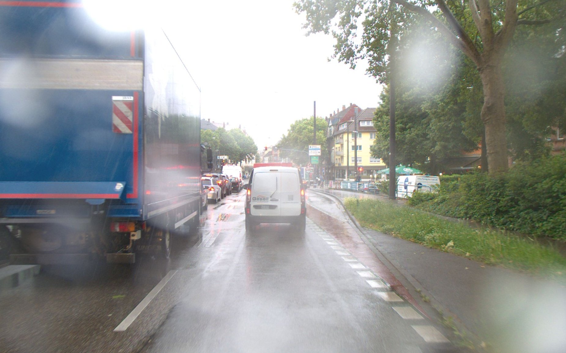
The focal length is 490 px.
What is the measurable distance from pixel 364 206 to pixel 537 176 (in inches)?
262

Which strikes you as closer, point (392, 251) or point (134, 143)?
point (134, 143)

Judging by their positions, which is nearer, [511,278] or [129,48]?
[129,48]

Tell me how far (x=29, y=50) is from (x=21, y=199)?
188cm

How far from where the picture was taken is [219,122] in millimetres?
6881

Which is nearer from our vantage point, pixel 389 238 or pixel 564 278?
pixel 564 278

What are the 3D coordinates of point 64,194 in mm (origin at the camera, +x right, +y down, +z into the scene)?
(-2842, 224, 6421)

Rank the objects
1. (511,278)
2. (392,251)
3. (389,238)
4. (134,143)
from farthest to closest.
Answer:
(389,238)
(392,251)
(511,278)
(134,143)

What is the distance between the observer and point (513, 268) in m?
7.88

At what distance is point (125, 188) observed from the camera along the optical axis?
6577mm

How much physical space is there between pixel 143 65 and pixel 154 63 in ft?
1.26

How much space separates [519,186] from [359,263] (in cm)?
670

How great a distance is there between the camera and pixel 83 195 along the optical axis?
6436mm

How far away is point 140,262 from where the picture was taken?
646 cm

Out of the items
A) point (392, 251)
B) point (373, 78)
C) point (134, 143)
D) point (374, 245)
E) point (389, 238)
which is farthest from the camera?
point (373, 78)

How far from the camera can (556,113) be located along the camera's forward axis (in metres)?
30.0

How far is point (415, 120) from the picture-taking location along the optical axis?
48.0 m

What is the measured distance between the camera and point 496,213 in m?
14.6

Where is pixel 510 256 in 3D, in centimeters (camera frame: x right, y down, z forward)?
(378, 127, 820)

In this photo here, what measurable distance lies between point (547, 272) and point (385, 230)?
649 centimetres

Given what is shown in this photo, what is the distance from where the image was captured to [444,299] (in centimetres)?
640

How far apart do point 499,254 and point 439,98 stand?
99.8 ft

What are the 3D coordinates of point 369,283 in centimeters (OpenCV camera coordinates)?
(123, 145, 704)
